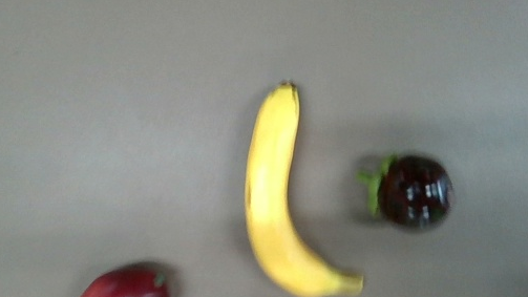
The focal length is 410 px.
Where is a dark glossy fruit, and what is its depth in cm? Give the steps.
Pixel: (409, 189)
Edge pixels: (370, 205), (448, 178)
Size in pixels = √((448 − 370)² + (205 − 178)²) = 83 px
Real size ≈ 6.3 cm
Depth = focal length × real size ÷ size in pixels = 410 × 6.3 ÷ 83 = 31.1 cm
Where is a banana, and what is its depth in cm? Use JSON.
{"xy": [283, 256], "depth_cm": 33.9}
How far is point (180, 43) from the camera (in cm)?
37.4
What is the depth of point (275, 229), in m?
0.338
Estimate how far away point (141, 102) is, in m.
0.384
